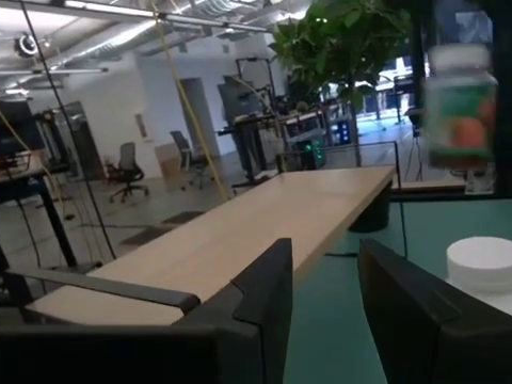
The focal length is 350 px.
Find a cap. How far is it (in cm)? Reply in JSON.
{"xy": [451, 57], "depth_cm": 32.4}
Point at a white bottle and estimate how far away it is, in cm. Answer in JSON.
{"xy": [486, 259], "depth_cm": 23.4}
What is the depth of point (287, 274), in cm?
8.8
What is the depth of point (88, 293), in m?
0.263
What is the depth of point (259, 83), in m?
4.945
